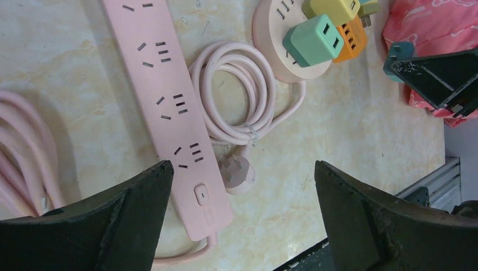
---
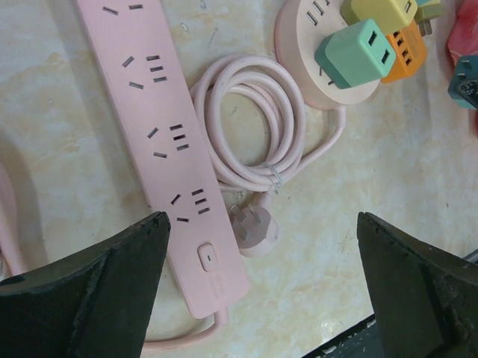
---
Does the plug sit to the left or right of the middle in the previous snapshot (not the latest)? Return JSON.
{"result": "right"}
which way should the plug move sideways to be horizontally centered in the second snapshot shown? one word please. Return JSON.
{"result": "left"}
